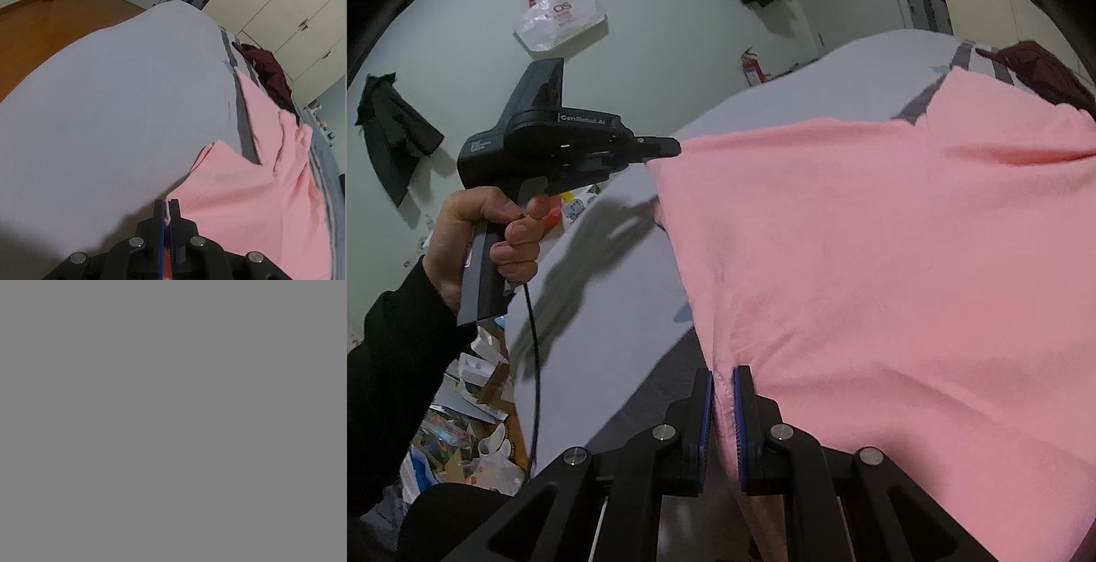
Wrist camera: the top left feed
1. please estimate depth for pixel <27, 186>
10.5 cm
2. please estimate depth for the grey bed at pixel <85, 125>
16.2 cm
3. please estimate depth for the dark red garment at pixel <269, 68>
64.8 cm
4. please estimate depth for pixel <116, 73>
22.6 cm
